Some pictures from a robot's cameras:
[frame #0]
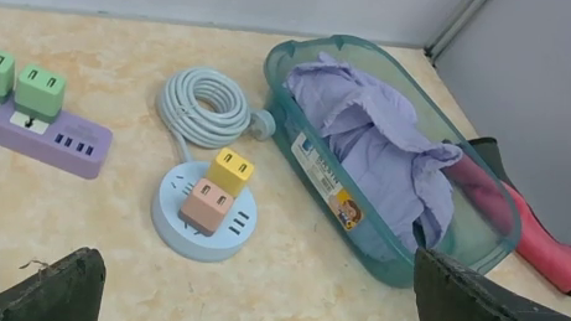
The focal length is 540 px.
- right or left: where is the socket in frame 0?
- Left
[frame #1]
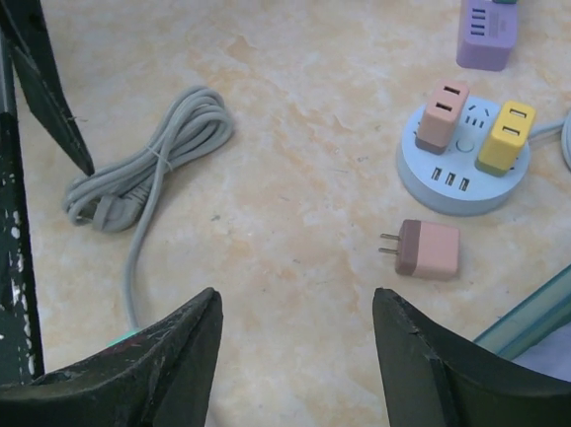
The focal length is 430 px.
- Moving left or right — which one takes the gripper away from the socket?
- Left
